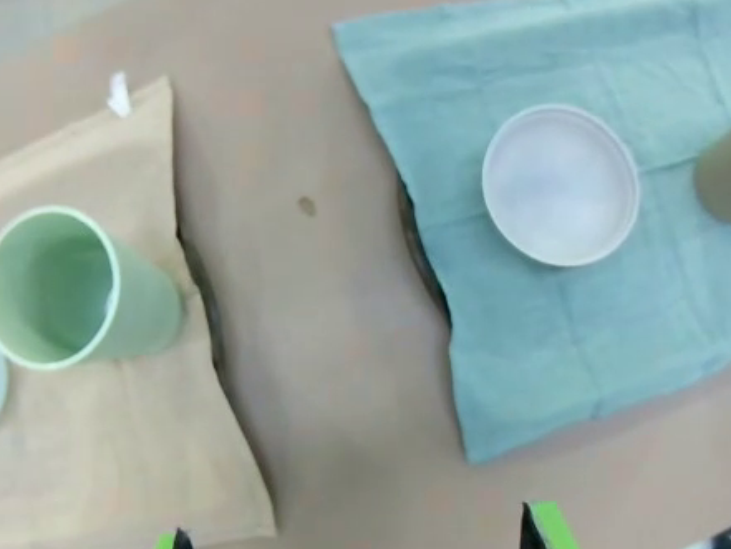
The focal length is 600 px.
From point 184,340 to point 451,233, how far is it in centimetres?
21.0

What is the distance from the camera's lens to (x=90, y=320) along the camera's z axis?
0.386 meters

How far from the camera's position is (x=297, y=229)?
0.451 meters

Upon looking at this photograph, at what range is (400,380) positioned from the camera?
1.469 ft

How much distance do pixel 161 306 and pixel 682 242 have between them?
15.35 inches

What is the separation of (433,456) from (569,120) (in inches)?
10.89

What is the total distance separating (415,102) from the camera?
0.455 meters

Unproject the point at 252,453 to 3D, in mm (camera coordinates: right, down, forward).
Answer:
(-82, 131, 422)

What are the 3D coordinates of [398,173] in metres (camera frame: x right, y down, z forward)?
(0.026, -0.076, 0.449)

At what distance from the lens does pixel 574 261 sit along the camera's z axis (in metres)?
0.416

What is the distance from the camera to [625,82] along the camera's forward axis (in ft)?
1.493

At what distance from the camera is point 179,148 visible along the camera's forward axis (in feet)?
1.467

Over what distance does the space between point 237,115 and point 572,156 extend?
259mm

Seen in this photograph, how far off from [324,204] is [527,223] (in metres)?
0.154

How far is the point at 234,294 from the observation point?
44.0 centimetres

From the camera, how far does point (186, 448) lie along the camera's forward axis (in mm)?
409

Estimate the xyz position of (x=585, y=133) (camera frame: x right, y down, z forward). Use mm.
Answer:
(169, -108, 432)

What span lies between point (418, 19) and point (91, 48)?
27.5 cm
